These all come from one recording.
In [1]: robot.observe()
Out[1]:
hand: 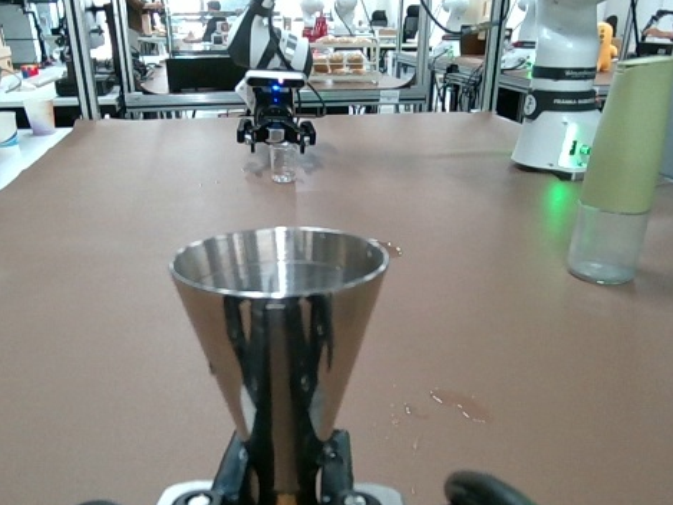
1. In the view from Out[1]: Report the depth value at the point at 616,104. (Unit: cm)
56.8
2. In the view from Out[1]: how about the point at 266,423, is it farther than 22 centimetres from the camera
nope
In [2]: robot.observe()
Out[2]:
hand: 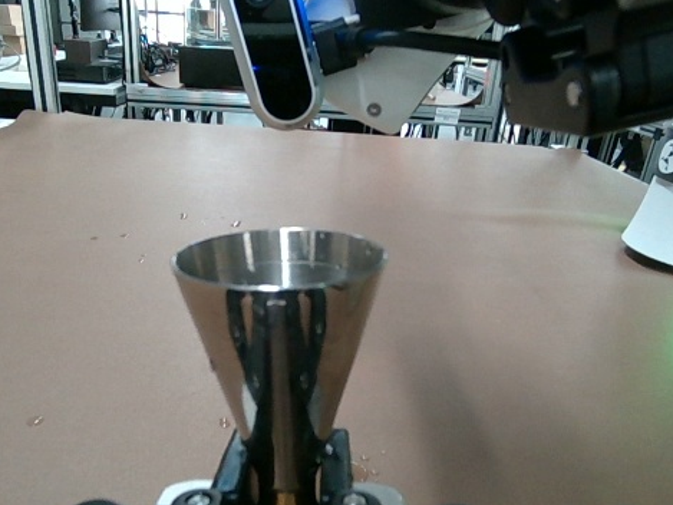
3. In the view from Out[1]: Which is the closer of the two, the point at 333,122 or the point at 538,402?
point at 538,402
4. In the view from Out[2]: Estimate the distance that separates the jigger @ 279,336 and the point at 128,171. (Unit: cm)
79.9
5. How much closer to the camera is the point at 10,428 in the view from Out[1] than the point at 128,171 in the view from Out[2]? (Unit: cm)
44.1
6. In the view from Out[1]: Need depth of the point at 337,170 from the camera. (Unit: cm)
106.9
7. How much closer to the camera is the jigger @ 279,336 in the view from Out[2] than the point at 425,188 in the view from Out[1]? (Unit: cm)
85.5
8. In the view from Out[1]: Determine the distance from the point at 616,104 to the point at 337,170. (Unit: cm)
57.3
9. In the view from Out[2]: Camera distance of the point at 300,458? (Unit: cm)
12.7
